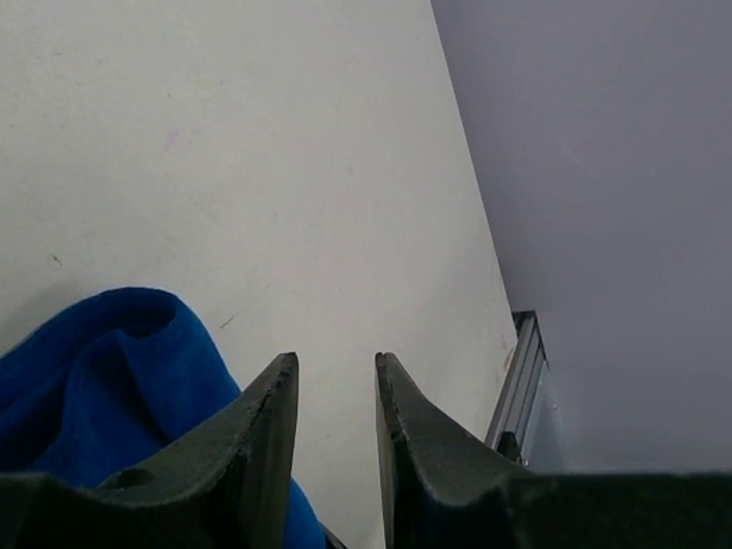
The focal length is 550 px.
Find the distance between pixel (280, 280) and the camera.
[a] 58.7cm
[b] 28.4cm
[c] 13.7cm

[b] 28.4cm

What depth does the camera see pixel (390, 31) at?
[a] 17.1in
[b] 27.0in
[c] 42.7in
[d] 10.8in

[a] 17.1in

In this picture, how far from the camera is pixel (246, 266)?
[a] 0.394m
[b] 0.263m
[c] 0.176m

[b] 0.263m

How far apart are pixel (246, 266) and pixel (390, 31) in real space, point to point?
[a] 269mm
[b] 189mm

[a] 269mm

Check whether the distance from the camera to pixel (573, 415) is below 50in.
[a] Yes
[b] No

[a] Yes

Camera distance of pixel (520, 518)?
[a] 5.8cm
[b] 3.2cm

[b] 3.2cm

